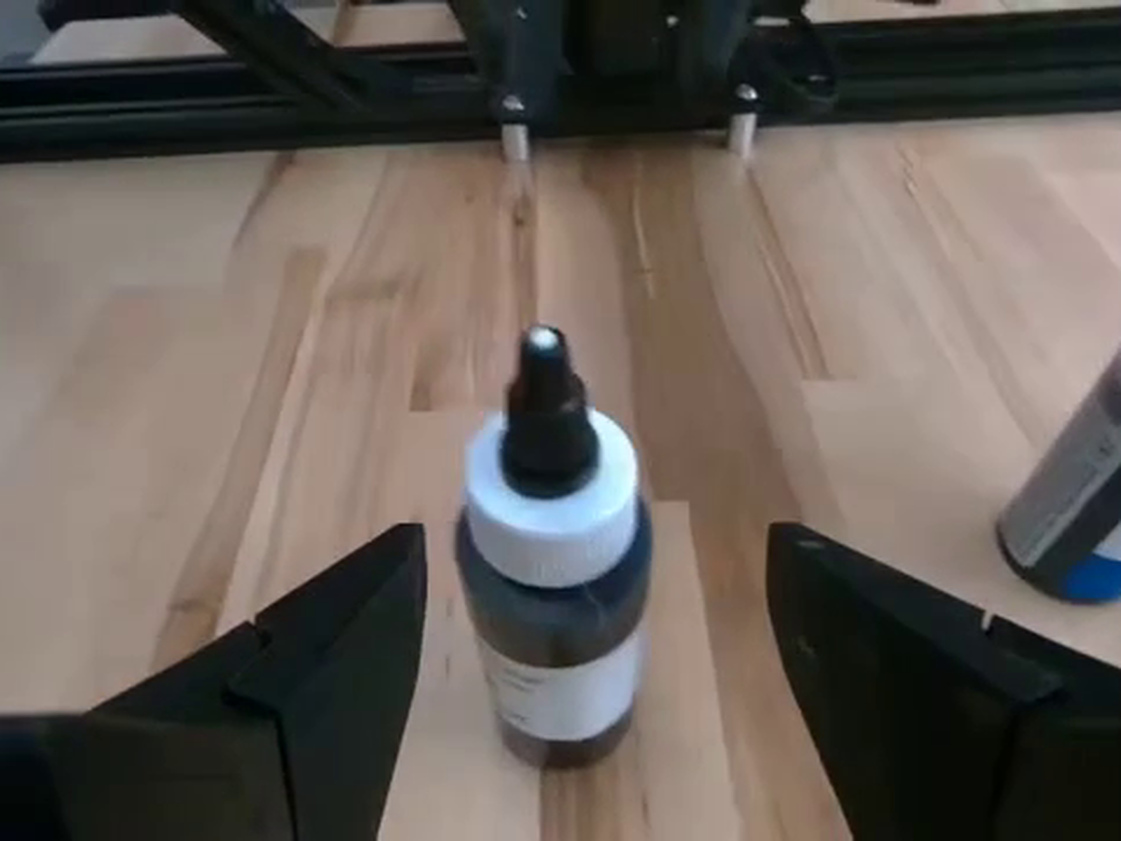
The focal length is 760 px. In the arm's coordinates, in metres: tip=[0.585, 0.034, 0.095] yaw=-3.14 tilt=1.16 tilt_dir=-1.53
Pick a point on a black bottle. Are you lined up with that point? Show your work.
Black bottle: at (552, 573)
Where the gripper would land if it went straight down: (606, 579)
Gap right in the picture ≈ -0.008 m
Gap up in the picture ≈ 0.000 m
Picture right, in the arm's axes = (cos(yaw), sin(yaw)) = (cos(-3.14), sin(-3.14)) = (-1.000, -0.002)
Picture up, in the arm's axes = (-sin(yaw), cos(yaw)) = (0.002, -1.000)
Move = gap right × picture right + gap up × picture up = -0.008 × (-1.000, -0.002) + 0.000 × (0.002, -1.000) = (0.008, 0.000) m
Target = tip + move = (0.585, 0.034) + (0.008, 0.000) = (0.593, 0.034) m
Distance to move = √(0.008² + 0.000²) = 0.008 m
Lined up (within 0.02 m)? 0.008 < 0.02, so yes
